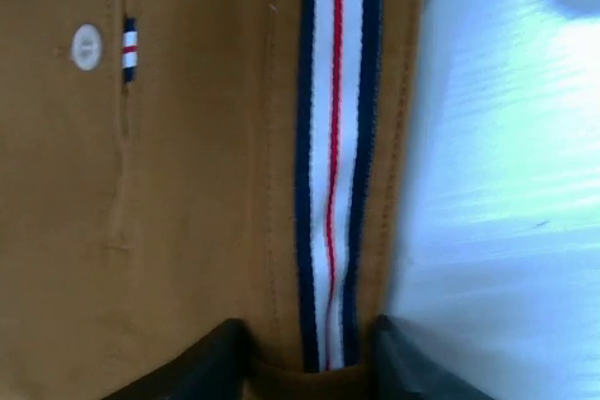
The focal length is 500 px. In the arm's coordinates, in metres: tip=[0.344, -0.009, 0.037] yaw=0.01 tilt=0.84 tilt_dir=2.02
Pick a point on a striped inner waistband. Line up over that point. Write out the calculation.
Striped inner waistband: at (334, 210)
Where the gripper would land: (307, 327)
Error right in the image ≈ 0.010 m
Error up in the image ≈ 0.034 m
Image right, in the arm's axes = (cos(yaw), sin(yaw)) = (cos(0.01), sin(0.01)) = (1.000, 0.010)
Image up, in the arm's axes = (-sin(yaw), cos(yaw)) = (-0.010, 1.000)
Move = error right × image right + error up × image up = 0.010 × (1.000, 0.010) + 0.034 × (-0.010, 1.000) = (0.010, 0.034) m
New position = tip + move = (0.344, -0.009) + (0.010, 0.034) = (0.354, 0.025) m
Length of the move = √(0.010² + 0.034²) = 0.035 m
Lined up to begin with (within 0.02 m)? 0.035 ≥ 0.02, so no
